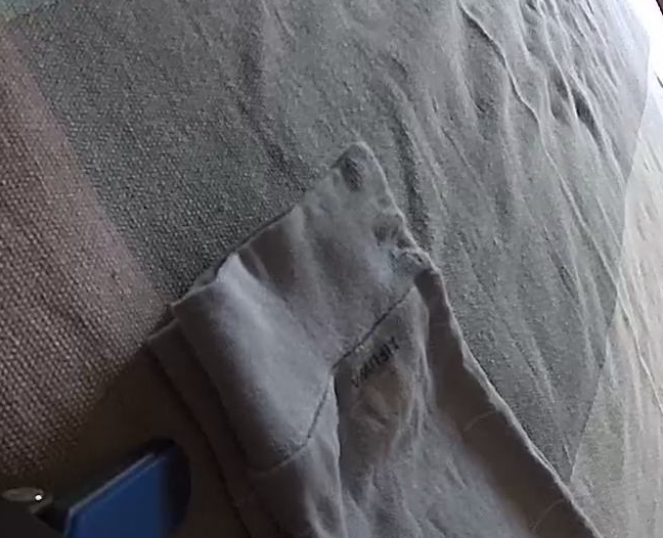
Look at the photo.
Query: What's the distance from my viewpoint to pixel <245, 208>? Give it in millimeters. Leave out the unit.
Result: 199
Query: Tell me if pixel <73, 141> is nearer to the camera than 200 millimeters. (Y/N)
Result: Y
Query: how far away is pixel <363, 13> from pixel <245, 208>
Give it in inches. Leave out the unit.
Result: 4.8
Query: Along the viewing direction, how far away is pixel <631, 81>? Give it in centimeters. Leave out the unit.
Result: 71.2
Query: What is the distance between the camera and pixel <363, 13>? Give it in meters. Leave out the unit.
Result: 0.282
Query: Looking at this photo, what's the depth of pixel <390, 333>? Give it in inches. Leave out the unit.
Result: 8.0
